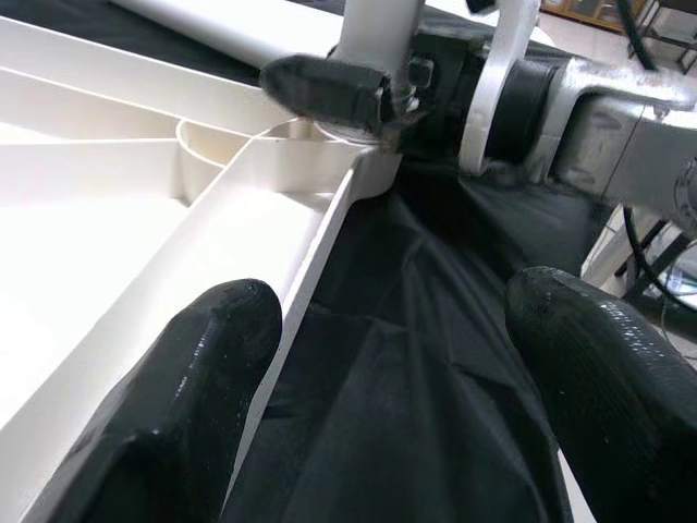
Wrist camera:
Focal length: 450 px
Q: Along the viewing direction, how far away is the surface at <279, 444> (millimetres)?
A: The surface at <279, 444> sits about 130 millimetres away.
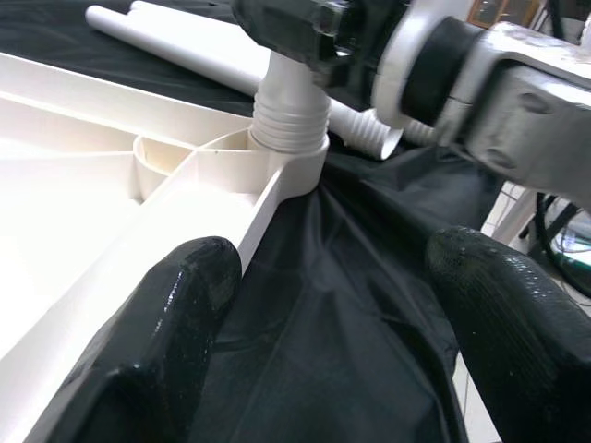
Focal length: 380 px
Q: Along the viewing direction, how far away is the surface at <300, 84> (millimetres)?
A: The surface at <300, 84> sits about 211 millimetres away.
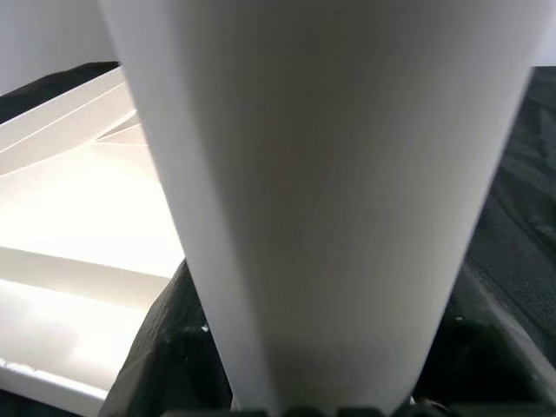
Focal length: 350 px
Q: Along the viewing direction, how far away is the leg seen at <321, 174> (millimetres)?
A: The leg seen at <321, 174> sits about 48 millimetres away.
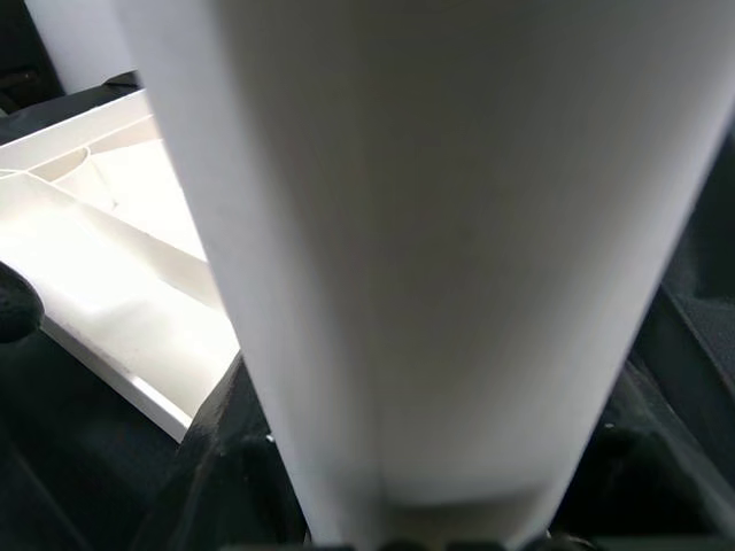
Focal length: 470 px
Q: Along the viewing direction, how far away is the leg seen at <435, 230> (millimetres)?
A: The leg seen at <435, 230> sits about 49 millimetres away.
